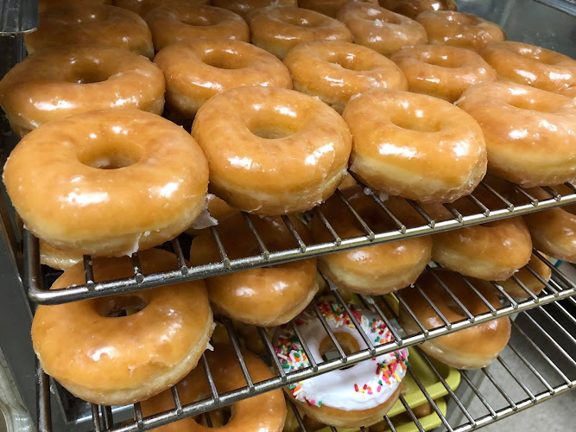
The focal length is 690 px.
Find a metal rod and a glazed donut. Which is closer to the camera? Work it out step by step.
Metal rod: at (238, 353), depth ≈ 39.4 cm
Glazed donut: at (107, 182), depth ≈ 29.8 cm
Comparison: 29.8 < 39.4
Closer to the camera: glazed donut
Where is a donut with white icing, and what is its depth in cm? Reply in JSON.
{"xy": [342, 384], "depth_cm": 44.4}
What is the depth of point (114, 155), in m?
0.335
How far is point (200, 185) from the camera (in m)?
0.318
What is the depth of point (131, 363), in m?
0.319
